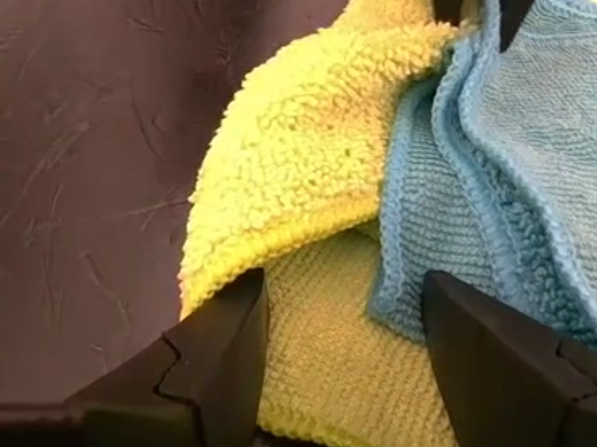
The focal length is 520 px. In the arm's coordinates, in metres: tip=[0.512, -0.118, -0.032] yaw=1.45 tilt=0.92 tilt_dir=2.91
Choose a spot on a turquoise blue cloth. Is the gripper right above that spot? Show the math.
Turquoise blue cloth: pixel (596, 180)
Where the gripper would land: (346, 298)
Error right in the image ≈ 0.066 m
Error up in the image ≈ 0.034 m
Image right, in the arm's axes = (cos(yaw), sin(yaw)) = (cos(1.45), sin(1.45)) = (0.121, 0.993)
Image up, in the arm's axes = (-sin(yaw), cos(yaw)) = (-0.993, 0.121)
Move = error right · image right + error up · image up = 0.066 · (0.121, 0.993) + 0.034 · (-0.993, 0.121) = (-0.026, 0.070) m
Target = tip + move = (0.512, -0.118) + (-0.026, 0.070) = (0.486, -0.048) m
Length of the move = √((-0.026)² + 0.070²) = 0.075 m
Lined up (within 0.02 m)? 0.075 ≥ 0.02, so no
